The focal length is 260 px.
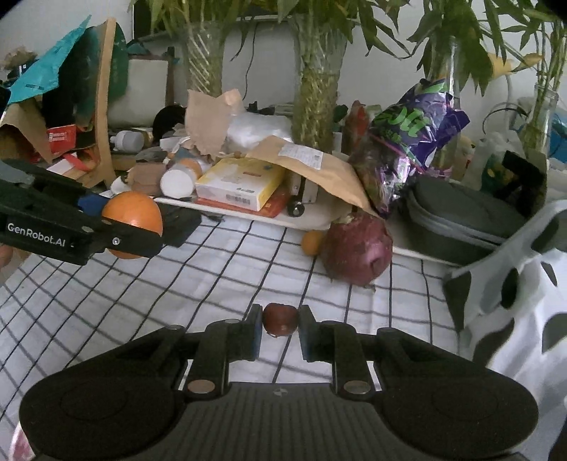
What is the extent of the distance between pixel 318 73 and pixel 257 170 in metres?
0.19

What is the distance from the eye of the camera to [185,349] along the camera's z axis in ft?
0.26

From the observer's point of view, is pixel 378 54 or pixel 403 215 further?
pixel 378 54

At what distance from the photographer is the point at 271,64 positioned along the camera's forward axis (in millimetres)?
809

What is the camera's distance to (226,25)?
366 mm

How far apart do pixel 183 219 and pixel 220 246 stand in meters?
0.08

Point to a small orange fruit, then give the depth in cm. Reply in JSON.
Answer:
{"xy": [312, 242], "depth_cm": 31.0}

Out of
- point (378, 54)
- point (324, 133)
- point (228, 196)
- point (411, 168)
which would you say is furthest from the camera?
point (378, 54)

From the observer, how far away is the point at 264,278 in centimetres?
28.7

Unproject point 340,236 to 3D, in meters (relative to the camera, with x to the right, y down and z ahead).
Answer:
(0.060, -0.011, 0.258)

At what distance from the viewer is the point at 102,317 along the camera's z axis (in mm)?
229

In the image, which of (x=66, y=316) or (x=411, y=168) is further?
(x=411, y=168)

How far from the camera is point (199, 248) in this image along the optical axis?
0.32 m

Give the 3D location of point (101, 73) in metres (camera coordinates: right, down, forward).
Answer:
(-0.557, -0.541, 0.553)

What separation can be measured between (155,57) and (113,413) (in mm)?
1114

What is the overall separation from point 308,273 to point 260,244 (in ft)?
0.24

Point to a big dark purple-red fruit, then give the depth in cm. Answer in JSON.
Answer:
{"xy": [356, 248], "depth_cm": 24.8}

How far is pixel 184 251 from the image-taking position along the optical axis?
0.32 m

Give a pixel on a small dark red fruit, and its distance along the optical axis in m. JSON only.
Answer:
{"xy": [280, 319], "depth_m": 0.124}

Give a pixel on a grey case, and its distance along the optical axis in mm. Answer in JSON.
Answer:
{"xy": [461, 216], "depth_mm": 260}

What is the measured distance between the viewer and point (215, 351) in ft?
0.24
